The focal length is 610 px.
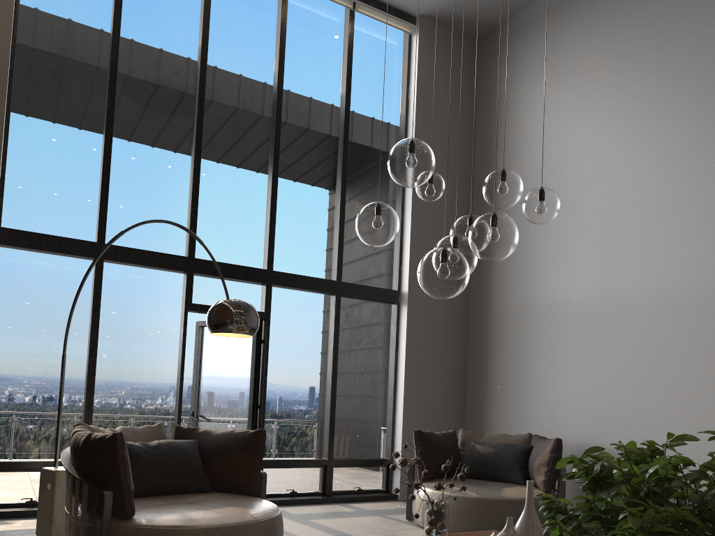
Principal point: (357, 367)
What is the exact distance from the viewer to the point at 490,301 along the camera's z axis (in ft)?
24.6

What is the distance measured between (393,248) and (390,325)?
0.97m

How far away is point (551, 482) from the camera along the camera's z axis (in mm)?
5485

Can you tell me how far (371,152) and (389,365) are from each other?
2612 millimetres

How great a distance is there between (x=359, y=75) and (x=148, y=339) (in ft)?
13.5

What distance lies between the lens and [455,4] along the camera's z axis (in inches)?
289

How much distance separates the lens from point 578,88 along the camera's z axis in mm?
6537

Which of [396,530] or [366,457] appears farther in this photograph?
[366,457]

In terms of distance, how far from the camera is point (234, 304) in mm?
3607

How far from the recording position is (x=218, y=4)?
6540mm

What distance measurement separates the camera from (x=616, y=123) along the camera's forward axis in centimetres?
608

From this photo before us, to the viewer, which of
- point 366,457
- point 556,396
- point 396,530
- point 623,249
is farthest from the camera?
point 366,457

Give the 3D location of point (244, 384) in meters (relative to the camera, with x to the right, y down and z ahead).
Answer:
(-1.24, 0.19, 6.69)

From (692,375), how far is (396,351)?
3268 mm

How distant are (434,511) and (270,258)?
4255mm

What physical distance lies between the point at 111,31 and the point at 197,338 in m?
3.16

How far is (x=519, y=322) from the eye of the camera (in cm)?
705

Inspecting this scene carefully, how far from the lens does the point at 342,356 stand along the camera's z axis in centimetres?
718

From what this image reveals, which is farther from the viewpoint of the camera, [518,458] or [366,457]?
[366,457]

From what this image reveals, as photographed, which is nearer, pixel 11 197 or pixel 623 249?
pixel 11 197

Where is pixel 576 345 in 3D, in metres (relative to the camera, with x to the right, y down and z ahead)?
(2.26, -0.23, 6.32)

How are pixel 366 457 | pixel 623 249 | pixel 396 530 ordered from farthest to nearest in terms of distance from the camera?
pixel 366 457 → pixel 623 249 → pixel 396 530

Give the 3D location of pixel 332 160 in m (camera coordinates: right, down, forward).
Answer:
(-0.29, -2.44, 7.19)
